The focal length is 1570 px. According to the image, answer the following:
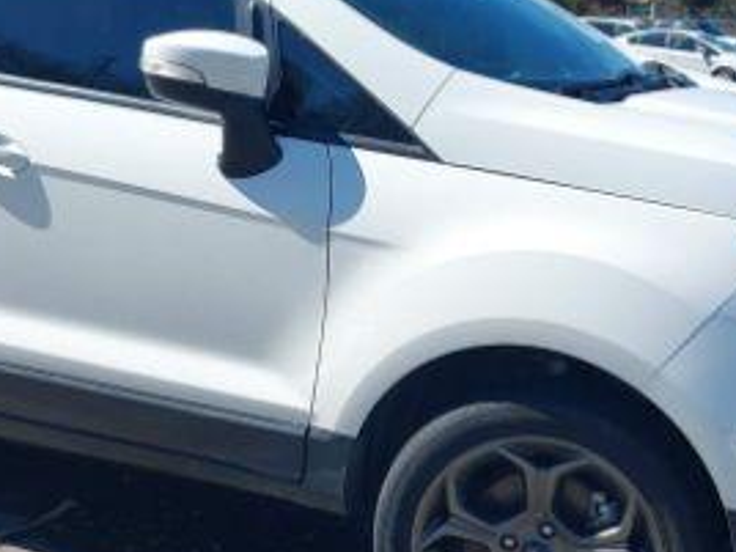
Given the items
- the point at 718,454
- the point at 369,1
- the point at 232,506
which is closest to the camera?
the point at 718,454

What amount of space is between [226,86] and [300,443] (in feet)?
2.99

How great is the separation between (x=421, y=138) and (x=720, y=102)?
107 centimetres

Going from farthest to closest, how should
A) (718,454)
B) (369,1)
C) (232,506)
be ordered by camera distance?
1. (232,506)
2. (369,1)
3. (718,454)

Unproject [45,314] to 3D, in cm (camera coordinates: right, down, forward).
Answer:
(-88, 11, 429)

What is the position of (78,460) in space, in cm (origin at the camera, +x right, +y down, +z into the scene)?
(-105, 66, 564)

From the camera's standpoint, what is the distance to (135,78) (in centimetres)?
416

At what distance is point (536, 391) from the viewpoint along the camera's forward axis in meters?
3.75

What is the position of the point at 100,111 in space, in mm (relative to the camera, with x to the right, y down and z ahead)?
(-704, -431, 4166)

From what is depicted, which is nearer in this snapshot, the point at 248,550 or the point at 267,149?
the point at 267,149

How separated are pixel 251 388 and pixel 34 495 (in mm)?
1567

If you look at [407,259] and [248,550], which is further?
[248,550]

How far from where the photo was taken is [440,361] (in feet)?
12.5

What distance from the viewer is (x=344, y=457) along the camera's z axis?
3948 millimetres

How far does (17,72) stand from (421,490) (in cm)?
161

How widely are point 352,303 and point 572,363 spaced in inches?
21.9

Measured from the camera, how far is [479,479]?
385cm

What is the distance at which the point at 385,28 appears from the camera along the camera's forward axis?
403cm

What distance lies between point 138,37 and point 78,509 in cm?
172

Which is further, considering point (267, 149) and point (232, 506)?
point (232, 506)

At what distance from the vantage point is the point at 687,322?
3518 mm

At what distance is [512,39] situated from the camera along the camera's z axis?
4482mm

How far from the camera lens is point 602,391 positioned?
3731 mm
